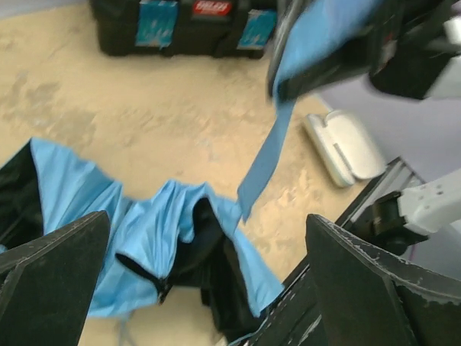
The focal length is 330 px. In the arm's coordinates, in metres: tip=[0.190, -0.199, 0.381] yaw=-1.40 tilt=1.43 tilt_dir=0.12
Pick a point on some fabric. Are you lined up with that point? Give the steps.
Fabric: at (146, 231)
Where the gripper would land if lowered straight down: (126, 325)
Offset right in the image: about -0.005 m, ignoring height (the point only appears right of the landing spot because of the viewpoint)
Offset up in the image: about 0.069 m
Image right, in the arm's axes = (cos(yaw), sin(yaw)) = (cos(-1.40), sin(-1.40)) = (0.170, -0.985)
Image up, in the arm's axes = (-sin(yaw), cos(yaw)) = (0.985, 0.170)
Move = offset right * image right + offset up * image up = -0.005 * (0.170, -0.985) + 0.069 * (0.985, 0.170) = (0.067, 0.017) m
Target = tip + move = (0.190, -0.199) + (0.067, 0.017) = (0.257, -0.182) m
Length of the move = sqrt(0.067^2 + 0.017^2) = 0.069 m
Lined up (within 0.02 m)? 0.069 >= 0.02, so no
